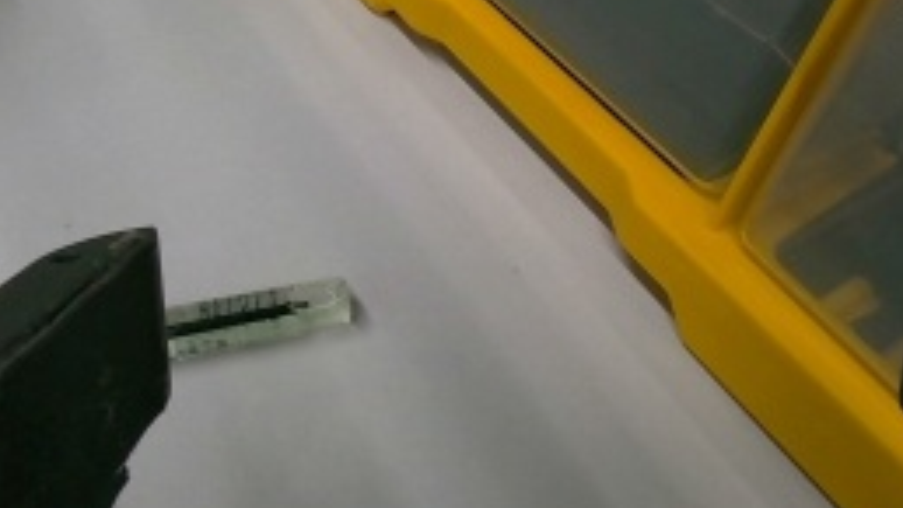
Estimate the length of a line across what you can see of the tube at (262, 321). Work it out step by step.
Actual size ≈ 1.2 cm
Edges: (256, 291), (268, 346)
Apparent size = √((268 − 256)² + (346 − 291)²) = 56 px
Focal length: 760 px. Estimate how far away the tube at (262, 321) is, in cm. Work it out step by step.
Distance = focal length × actual size ÷ apparent size = 760 × 1.2 ÷ 56 = 16.3 cm
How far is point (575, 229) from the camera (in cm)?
19.3
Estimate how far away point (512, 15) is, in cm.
20.9
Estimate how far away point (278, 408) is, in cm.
15.1
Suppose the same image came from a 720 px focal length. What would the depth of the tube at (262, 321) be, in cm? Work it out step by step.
Distance = focal length × actual size ÷ apparent size = 720 × 1.2 ÷ 56 = 15.4 cm
